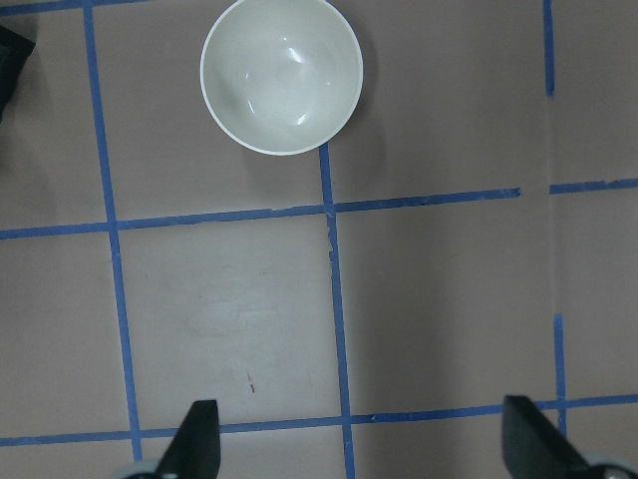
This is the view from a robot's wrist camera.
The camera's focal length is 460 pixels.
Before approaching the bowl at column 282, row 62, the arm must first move 5 centimeters to the left and 21 centimeters up.
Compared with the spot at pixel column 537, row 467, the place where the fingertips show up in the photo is higher.
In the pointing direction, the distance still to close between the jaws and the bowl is 35 centimeters.
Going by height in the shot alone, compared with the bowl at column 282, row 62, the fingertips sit lower.
